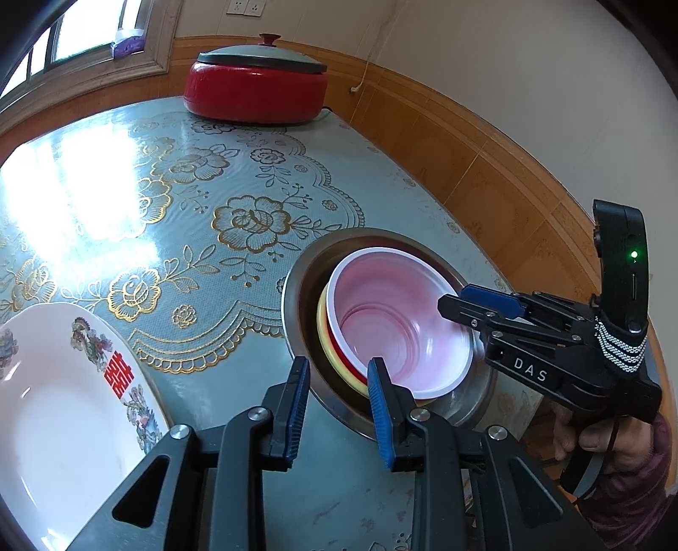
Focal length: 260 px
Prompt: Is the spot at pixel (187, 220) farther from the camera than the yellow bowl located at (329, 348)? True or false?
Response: true

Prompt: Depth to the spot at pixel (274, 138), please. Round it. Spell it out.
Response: forty centimetres

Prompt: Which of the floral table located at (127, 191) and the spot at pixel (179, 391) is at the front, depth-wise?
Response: the spot at pixel (179, 391)

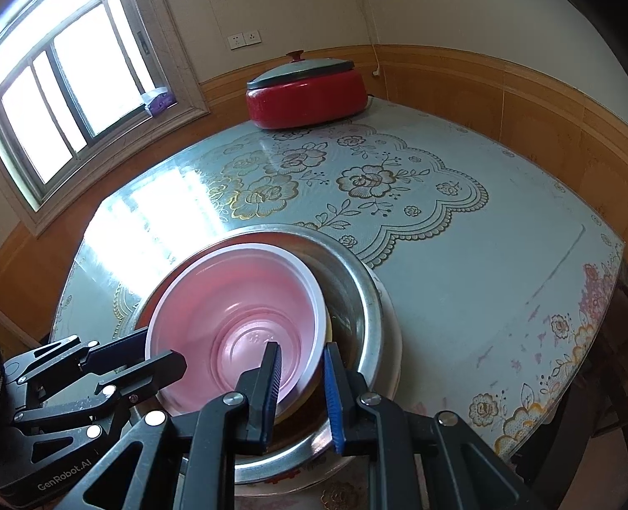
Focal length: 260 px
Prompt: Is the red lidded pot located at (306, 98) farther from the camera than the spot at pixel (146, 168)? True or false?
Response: false

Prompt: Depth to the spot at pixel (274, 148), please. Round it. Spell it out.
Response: fifty-two centimetres

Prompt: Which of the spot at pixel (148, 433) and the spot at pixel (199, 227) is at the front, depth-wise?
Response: the spot at pixel (148, 433)

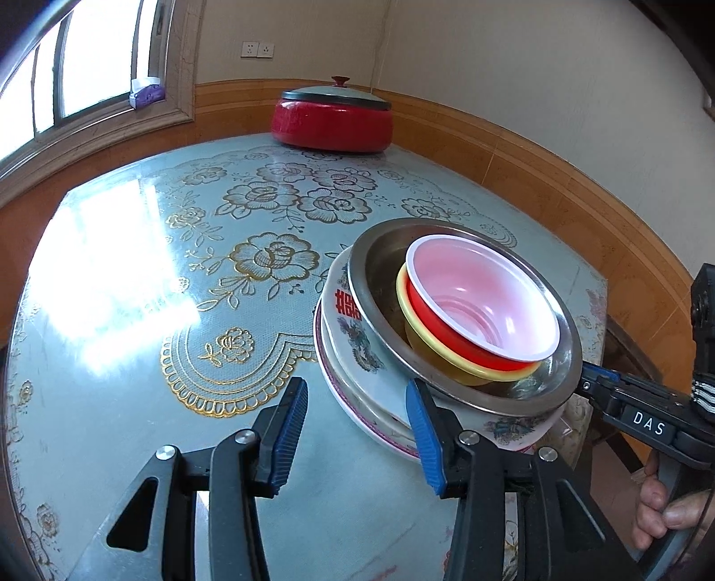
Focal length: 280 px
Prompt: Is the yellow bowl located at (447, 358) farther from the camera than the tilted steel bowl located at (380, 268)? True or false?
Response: false

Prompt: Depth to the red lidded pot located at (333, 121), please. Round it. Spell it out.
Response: fifty-one centimetres

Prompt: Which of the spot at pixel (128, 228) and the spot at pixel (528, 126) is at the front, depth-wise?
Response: the spot at pixel (128, 228)

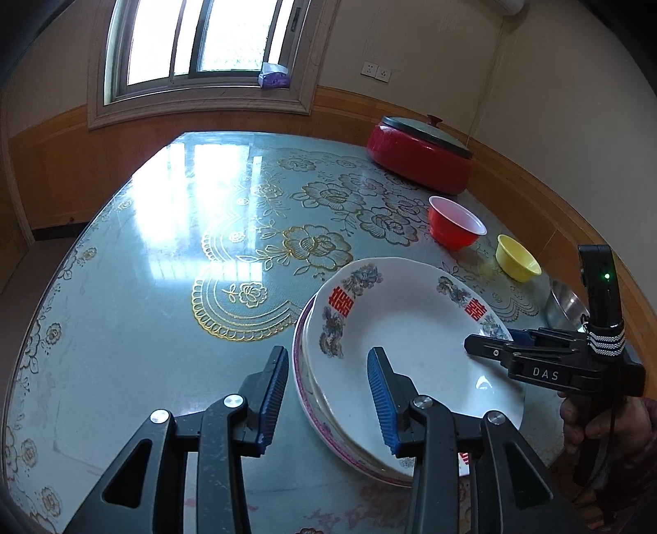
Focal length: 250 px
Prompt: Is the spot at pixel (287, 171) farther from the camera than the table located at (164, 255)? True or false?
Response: true

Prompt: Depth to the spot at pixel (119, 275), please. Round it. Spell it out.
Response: twenty-one centimetres

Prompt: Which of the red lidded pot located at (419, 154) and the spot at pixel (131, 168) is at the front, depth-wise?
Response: the red lidded pot located at (419, 154)

